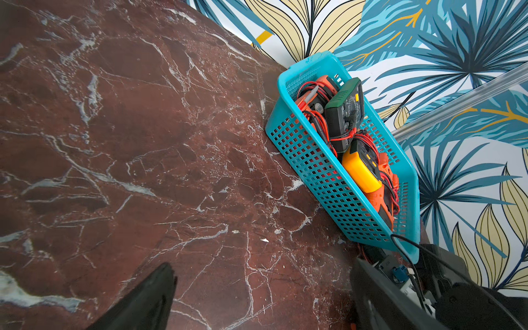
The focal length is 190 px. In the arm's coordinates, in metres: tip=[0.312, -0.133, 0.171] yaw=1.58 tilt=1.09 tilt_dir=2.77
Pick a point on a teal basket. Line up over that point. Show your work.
Teal basket: at (297, 141)
Spot straight below the gripper: (183, 270)
Gap right in the image: about 0.130 m
Gap up in the image: about 0.174 m
Image right, in the arm's axes = (cos(yaw), sin(yaw)) = (cos(1.58), sin(1.58)) = (-0.009, 1.000)
Image up, in the arm's axes = (-sin(yaw), cos(yaw)) = (-1.000, -0.009)
Move = gap right * image right + gap up * image up = 0.130 * (-0.009, 1.000) + 0.174 * (-1.000, -0.009) = (-0.175, 0.128) m
Goal = tip + move = (0.312, -0.133) + (-0.175, 0.128) = (0.137, -0.005) m
Distance to move = sqrt((-0.175)^2 + 0.128^2) = 0.217 m
Lined up before the move (within 0.02 m)? 0.217 >= 0.02, so no
